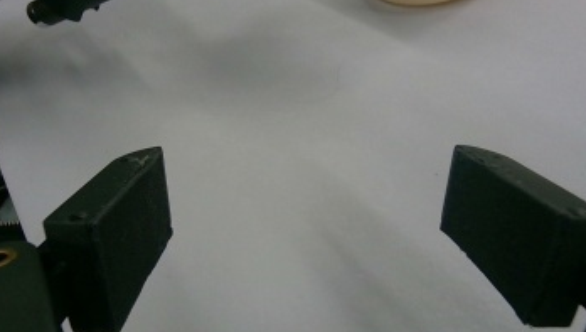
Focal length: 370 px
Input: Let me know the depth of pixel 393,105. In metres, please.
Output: Around 0.215 m.
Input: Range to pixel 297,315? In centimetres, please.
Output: 15.7 cm.
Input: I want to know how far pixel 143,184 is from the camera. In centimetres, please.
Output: Roughly 8.5 cm from the viewpoint.
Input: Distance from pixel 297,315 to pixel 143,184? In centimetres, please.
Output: Close to 10.1 cm.
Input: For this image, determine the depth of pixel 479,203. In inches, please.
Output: It's roughly 3.5 in from the lens.
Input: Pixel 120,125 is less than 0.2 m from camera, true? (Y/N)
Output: N
